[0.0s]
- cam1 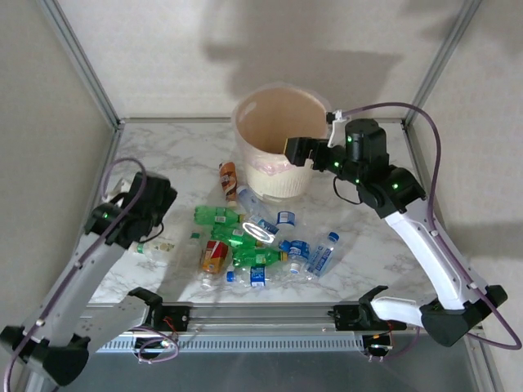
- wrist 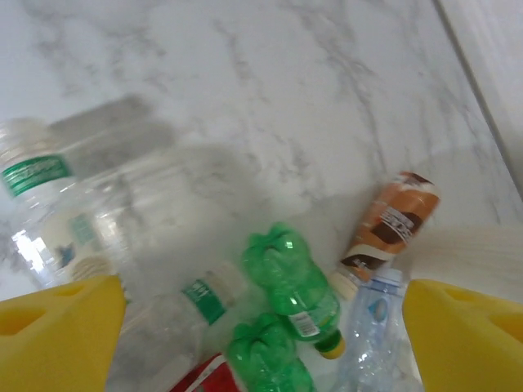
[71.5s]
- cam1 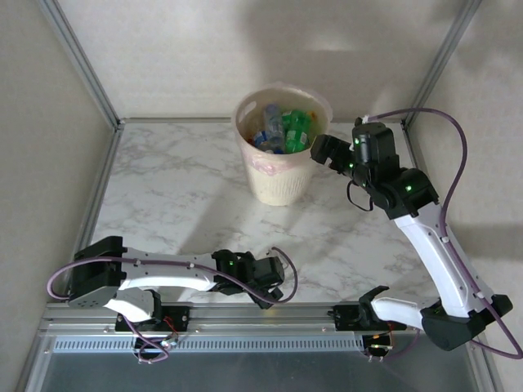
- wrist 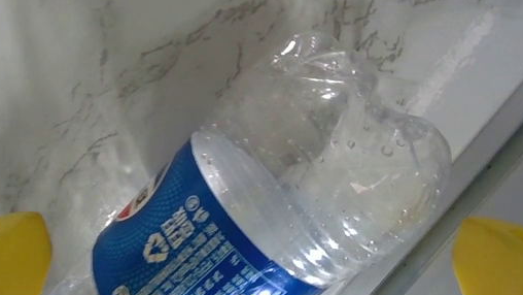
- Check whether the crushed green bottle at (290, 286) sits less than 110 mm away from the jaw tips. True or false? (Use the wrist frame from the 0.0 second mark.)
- false
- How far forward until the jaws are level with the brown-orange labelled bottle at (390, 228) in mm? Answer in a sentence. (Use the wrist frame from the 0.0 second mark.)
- Looking down the gripper's axis, the fingertips are behind the brown-orange labelled bottle at (390, 228) by 217 mm.
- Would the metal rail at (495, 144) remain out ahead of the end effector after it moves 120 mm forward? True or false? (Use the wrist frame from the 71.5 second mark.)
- false
